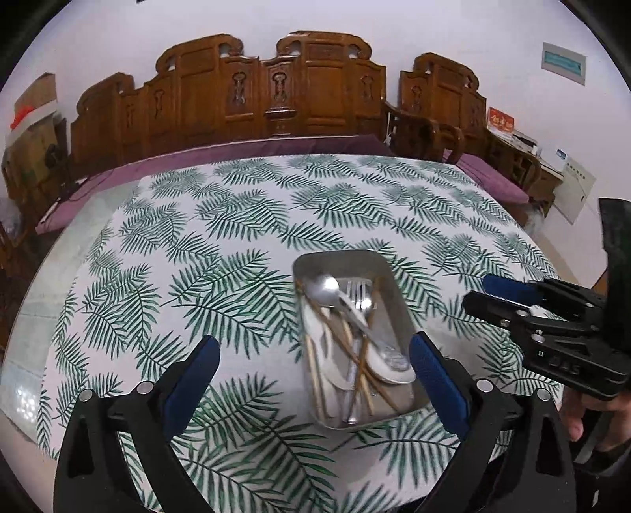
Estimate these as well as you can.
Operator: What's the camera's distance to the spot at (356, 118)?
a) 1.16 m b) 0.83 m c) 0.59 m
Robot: a
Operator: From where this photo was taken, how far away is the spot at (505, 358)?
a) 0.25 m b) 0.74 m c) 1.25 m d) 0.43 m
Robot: a
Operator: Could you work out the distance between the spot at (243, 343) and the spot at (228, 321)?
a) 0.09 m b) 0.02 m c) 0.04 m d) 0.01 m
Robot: c
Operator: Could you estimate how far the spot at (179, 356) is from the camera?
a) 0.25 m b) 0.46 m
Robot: a
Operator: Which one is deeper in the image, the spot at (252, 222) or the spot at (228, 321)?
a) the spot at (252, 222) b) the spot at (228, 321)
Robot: a
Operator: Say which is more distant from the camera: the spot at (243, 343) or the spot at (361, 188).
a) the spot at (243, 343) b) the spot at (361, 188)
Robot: b
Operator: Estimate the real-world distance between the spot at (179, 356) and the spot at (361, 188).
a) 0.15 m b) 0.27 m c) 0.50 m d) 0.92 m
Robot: c
